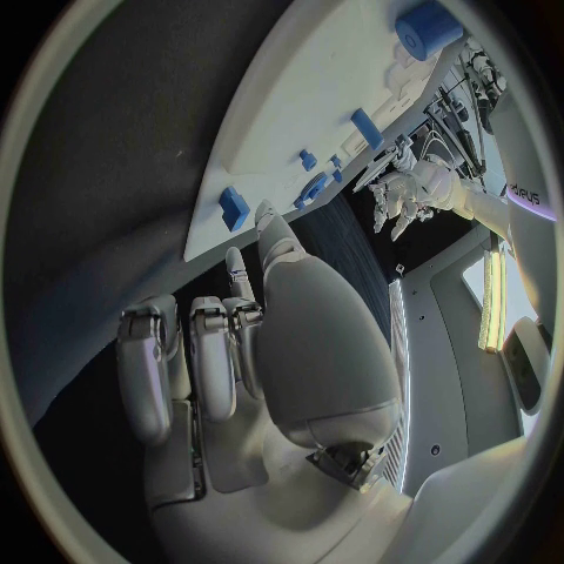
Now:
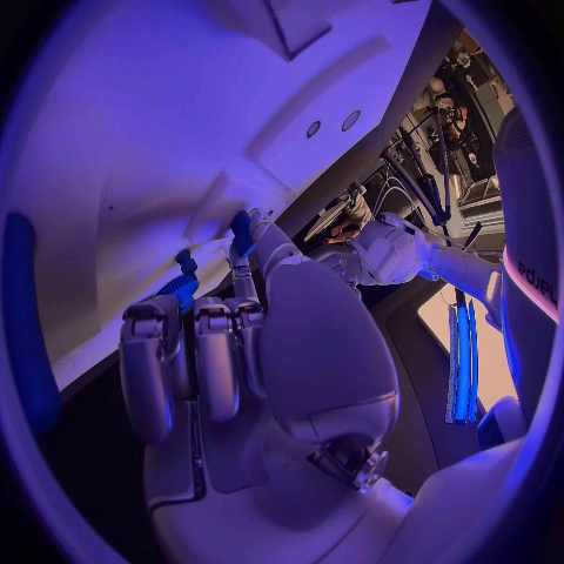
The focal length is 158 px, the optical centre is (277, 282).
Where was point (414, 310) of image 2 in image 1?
[459, 273]
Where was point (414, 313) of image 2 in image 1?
[458, 276]
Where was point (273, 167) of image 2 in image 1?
[375, 122]
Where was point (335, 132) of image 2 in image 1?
[397, 107]
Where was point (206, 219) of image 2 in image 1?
[353, 138]
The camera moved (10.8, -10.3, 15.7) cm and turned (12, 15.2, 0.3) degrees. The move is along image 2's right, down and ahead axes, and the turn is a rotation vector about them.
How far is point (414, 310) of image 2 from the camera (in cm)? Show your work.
Same point in image 1: (459, 273)
Lens distortion: too large to triangulate
Depth by eye ≈ 189.8 cm
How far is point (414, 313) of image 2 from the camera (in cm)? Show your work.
Same point in image 1: (458, 276)
Lens distortion: too large to triangulate
Depth by eye ≈ 186.2 cm
